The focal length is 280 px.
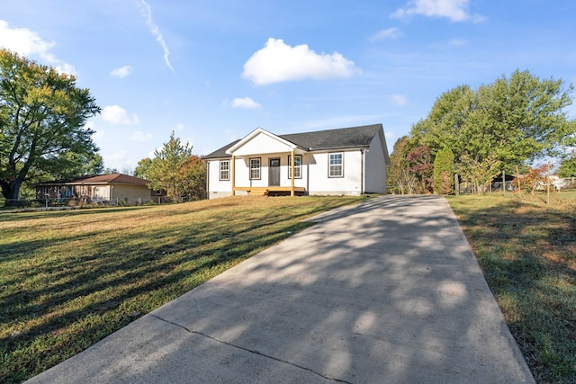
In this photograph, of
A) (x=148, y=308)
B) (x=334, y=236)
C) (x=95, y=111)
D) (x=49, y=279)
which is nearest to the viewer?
(x=148, y=308)

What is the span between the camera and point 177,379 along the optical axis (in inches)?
74.8

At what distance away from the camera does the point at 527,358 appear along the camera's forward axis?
202cm

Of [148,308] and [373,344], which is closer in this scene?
[373,344]

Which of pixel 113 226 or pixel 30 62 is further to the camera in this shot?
pixel 30 62

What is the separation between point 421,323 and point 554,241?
13.2ft

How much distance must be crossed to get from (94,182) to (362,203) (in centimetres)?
3073

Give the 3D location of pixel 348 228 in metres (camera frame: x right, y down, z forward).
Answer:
(1.45, 0.88, 6.58)

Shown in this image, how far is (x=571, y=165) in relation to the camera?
29125mm

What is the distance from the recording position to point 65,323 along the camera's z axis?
2.68 meters

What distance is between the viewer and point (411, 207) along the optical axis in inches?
388

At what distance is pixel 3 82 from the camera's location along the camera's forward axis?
2580 centimetres

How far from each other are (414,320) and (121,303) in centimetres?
310

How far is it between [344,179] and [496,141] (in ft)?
73.3

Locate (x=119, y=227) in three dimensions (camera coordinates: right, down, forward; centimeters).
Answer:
(-521, 108, 854)

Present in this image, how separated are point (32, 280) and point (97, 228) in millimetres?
4910

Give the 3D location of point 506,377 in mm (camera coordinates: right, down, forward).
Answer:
(1457, 1238, 1846)

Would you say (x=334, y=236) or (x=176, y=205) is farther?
(x=176, y=205)

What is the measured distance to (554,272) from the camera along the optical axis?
3.49m

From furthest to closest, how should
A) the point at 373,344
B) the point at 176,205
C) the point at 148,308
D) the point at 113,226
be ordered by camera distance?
the point at 176,205, the point at 113,226, the point at 148,308, the point at 373,344

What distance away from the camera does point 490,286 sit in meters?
3.24

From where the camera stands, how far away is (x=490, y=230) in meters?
5.83

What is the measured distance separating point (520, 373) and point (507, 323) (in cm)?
73
